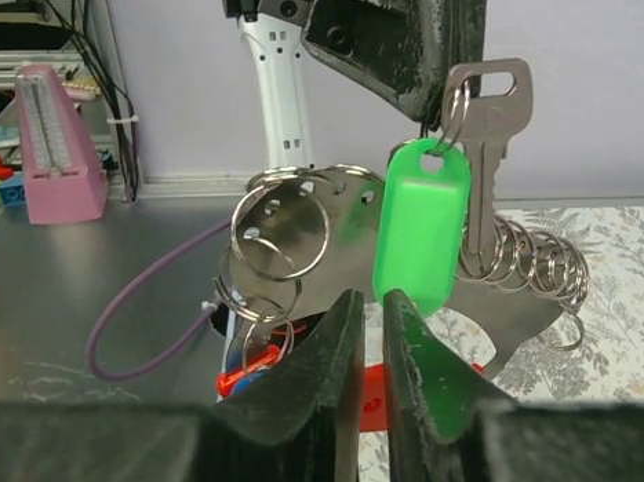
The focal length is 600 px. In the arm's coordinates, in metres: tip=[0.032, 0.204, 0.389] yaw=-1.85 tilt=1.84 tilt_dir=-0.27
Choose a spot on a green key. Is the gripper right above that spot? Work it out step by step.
Green key: at (425, 197)
Where the gripper would land: below the image
Error right in the image ~ 0.012 m
Error up in the image ~ 0.012 m
Image right, in the arm's axes = (cos(yaw), sin(yaw)) = (cos(-1.85), sin(-1.85)) = (-0.276, -0.961)
Image up, in the arm's axes = (-sin(yaw), cos(yaw)) = (0.961, -0.276)
Move = error right * image right + error up * image up = 0.012 * (-0.276, -0.961) + 0.012 * (0.961, -0.276) = (0.008, -0.015) m
Target = tip + move = (0.032, 0.204) + (0.008, -0.015) = (0.040, 0.189) m
Length of the move = sqrt(0.008**2 + (-0.015)**2) = 0.017 m
Lined up (within 0.02 m)? 0.017 < 0.02, so yes
